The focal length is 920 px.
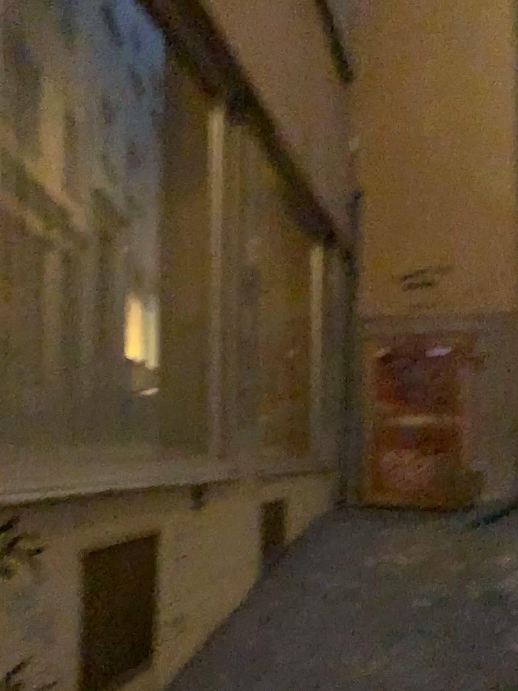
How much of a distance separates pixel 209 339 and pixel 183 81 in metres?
1.05

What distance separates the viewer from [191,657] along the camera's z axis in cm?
330

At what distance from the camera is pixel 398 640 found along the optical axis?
3.40 meters

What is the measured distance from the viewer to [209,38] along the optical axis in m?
3.60

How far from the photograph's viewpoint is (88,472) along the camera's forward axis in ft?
7.58

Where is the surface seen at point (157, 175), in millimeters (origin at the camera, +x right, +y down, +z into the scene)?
(-399, -662, 3611)

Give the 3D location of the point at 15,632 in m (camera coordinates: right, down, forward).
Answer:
(-0.53, 0.62, 1.94)

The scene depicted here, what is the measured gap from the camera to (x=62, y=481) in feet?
7.09

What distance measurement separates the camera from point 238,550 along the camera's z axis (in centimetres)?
375

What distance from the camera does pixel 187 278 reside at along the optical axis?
3.77m

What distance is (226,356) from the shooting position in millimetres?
4040

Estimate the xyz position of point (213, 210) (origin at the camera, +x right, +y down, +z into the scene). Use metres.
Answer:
(-0.20, -0.58, 3.99)

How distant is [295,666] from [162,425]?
39.8 inches

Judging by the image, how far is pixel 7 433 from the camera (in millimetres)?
2162
